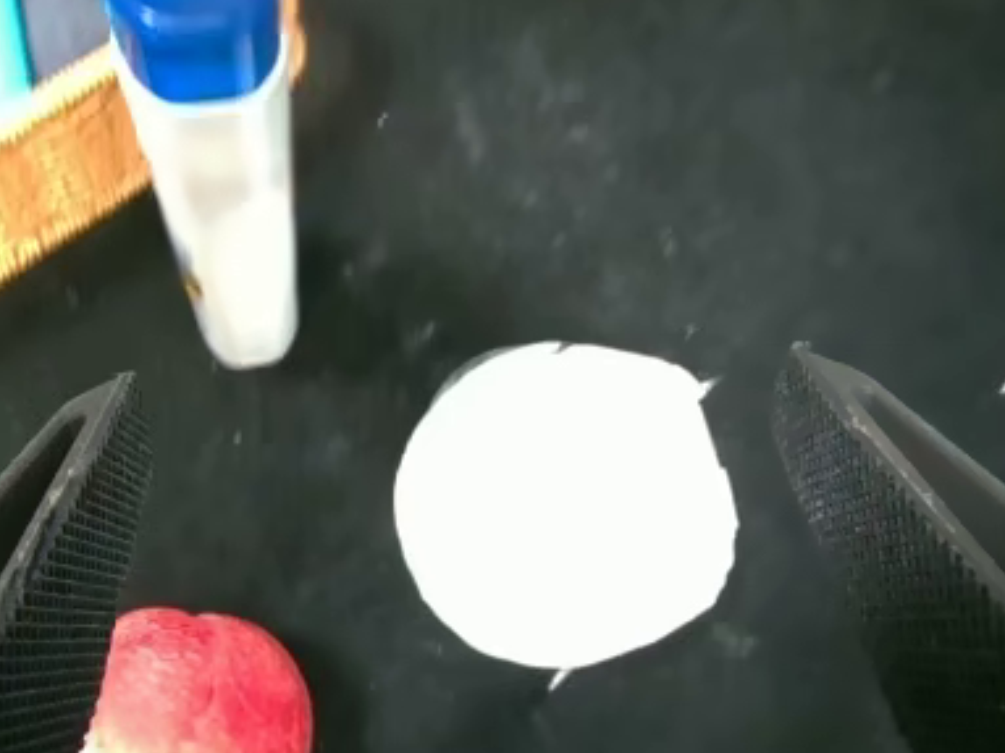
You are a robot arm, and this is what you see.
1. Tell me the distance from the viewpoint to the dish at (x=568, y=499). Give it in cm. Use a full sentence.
The estimated depth of the dish at (x=568, y=499) from the camera is 26 cm.
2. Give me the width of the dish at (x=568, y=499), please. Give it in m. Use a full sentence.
The real-world width of the dish at (x=568, y=499) is close to 0.11 m.
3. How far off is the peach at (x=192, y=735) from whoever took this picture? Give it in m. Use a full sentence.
The peach at (x=192, y=735) appears at a camera distance of 0.20 m.
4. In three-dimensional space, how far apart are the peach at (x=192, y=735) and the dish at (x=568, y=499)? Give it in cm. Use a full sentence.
Taking depth into account, the peach at (x=192, y=735) and the dish at (x=568, y=499) are 13 cm apart.
